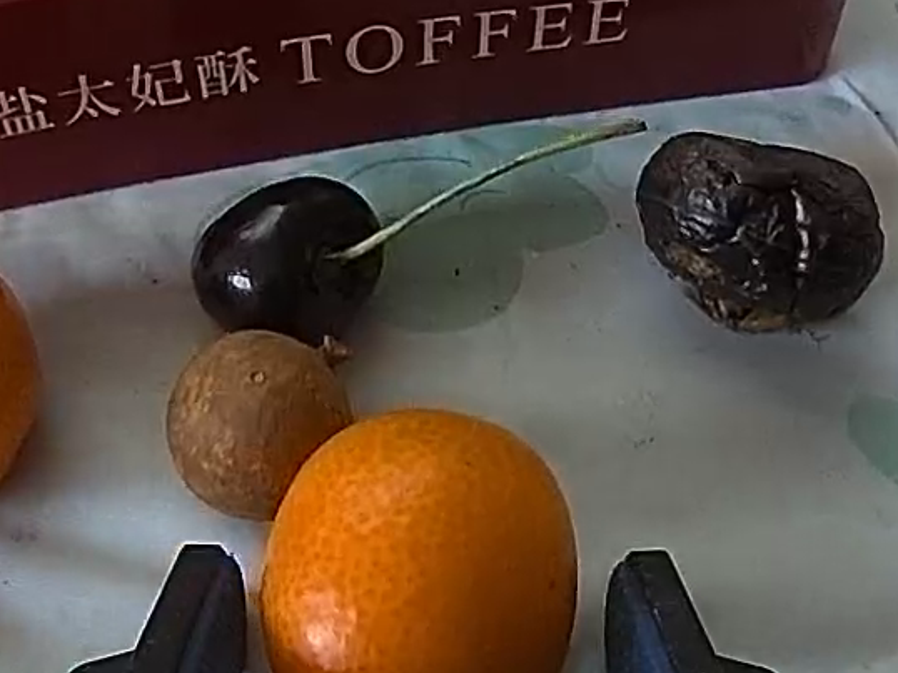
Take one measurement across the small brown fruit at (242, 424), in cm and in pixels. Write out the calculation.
Physical size ≈ 2.3 cm
Edge pixels: (189, 490), (306, 347)
Apparent size = √((306 - 189)² + (490 - 347)²) = 185 px
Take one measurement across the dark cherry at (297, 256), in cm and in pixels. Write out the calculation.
Physical size ≈ 2.6 cm
Edge pixels: (199, 240), (379, 271)
Apparent size = √((379 - 199)² + (271 - 240)²) = 183 px
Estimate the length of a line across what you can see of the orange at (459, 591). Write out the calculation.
Physical size ≈ 3.3 cm
Edge pixels: (261, 591), (576, 591)
Apparent size = 576 - 261 = 315 px
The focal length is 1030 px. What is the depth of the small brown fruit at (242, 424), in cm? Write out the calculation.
Depth = focal length × physical size / apparent size = 1030 × 2.3 / 185 = 12.8 cm
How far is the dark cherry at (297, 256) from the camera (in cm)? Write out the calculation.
Depth = focal length × physical size / apparent size = 1030 × 2.6 / 183 = 14.6 cm
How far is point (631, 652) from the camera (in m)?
0.103
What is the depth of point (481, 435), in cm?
11.0
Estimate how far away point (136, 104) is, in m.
0.163
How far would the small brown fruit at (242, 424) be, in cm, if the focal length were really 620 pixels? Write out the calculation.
Depth = focal length × physical size / apparent size = 620 × 2.3 / 185 = 7.7 cm
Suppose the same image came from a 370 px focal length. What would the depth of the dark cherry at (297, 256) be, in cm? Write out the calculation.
Depth = focal length × physical size / apparent size = 370 × 2.6 / 183 = 5.3 cm
